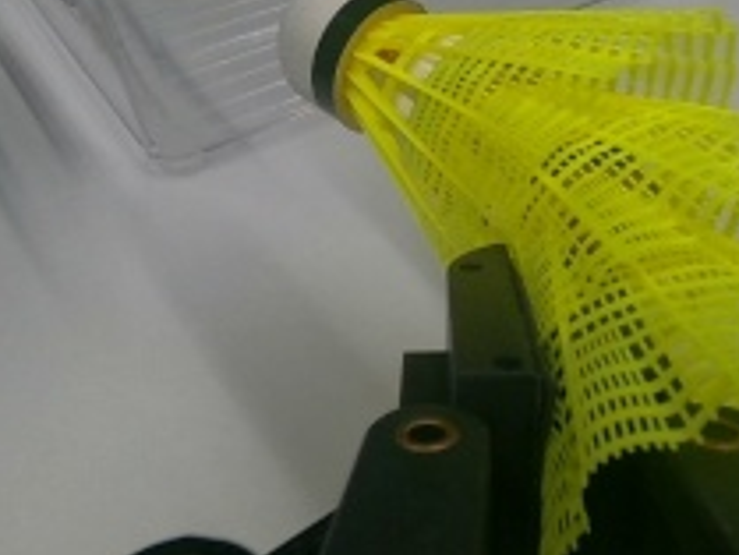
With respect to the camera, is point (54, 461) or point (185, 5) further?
point (185, 5)

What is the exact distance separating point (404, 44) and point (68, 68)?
0.179m

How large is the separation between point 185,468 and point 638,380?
0.120 m

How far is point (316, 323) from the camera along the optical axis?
19.2 cm

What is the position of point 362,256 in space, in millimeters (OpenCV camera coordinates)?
(-1, -6, 207)

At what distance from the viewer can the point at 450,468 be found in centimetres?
6.5

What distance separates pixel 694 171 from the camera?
9.1 centimetres

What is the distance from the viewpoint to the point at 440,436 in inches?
2.76

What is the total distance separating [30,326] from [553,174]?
5.86 inches

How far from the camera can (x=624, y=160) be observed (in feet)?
0.299

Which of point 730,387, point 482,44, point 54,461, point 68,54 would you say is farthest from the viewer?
point 68,54

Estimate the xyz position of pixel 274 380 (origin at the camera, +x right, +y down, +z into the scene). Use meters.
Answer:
(-0.021, 0.024, 0.182)

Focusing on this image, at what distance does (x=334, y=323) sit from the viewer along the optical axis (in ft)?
0.629

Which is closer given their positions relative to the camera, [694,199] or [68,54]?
[694,199]

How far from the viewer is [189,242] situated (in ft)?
0.698

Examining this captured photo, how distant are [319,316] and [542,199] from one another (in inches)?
4.37

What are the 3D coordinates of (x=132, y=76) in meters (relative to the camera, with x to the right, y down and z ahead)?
(-0.062, -0.054, 0.211)

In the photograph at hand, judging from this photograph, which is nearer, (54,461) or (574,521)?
(574,521)

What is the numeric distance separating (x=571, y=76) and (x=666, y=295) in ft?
0.145

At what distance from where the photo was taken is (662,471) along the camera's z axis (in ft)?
0.214

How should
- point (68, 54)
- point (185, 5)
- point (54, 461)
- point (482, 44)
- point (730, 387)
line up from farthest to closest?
point (68, 54) > point (185, 5) > point (54, 461) > point (482, 44) > point (730, 387)

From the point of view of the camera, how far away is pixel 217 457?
16.9 cm

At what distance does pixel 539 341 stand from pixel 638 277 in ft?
0.040
